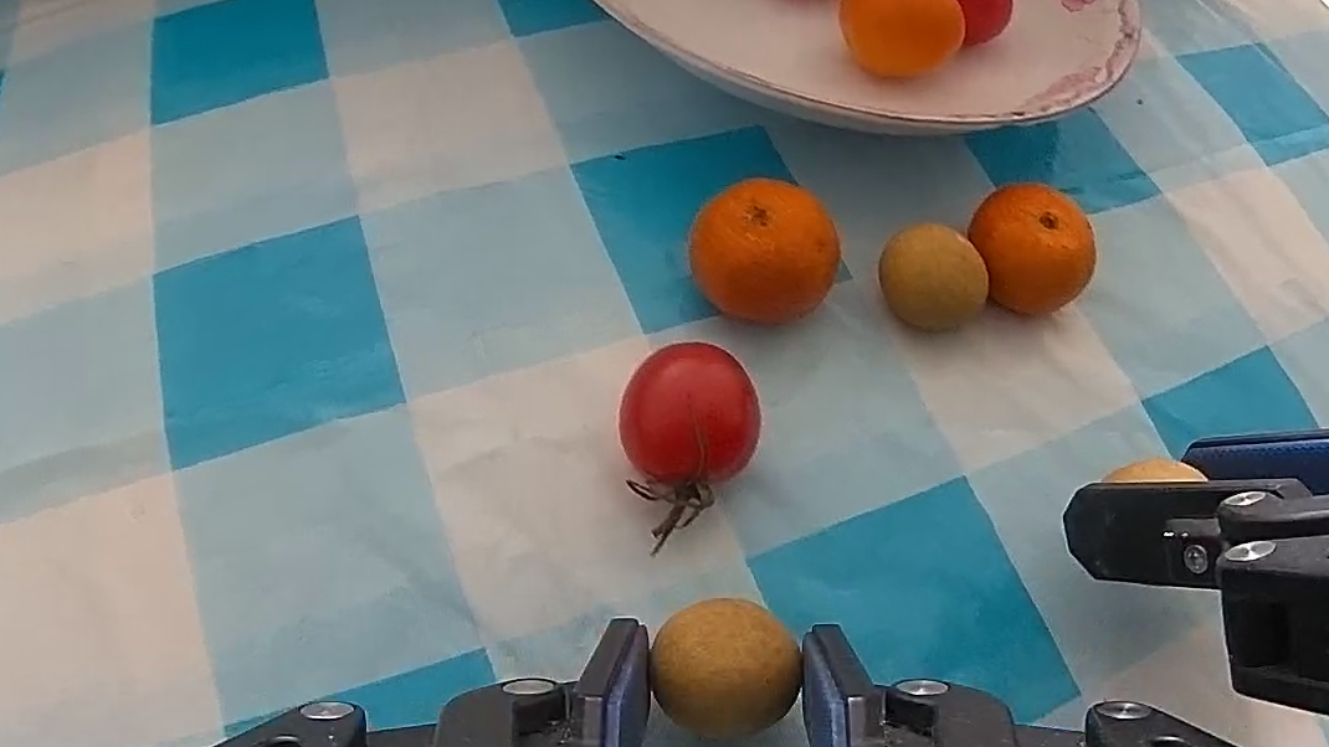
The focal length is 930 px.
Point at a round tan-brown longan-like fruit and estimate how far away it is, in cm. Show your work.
Position in the image: (725, 669)
Opposite edges: (720, 598), (732, 737)
Apparent span = √((732 − 720)² + (737 − 598)²) = 140 px
Physical span ≈ 2.3 cm
Depth = focal length × physical span ÷ apparent span = 930 × 2.3 ÷ 140 = 15.3 cm
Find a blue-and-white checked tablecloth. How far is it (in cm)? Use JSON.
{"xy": [114, 290], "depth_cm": 18.9}
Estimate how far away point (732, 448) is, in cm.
18.1
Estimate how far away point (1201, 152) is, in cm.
26.7
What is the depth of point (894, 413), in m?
0.209
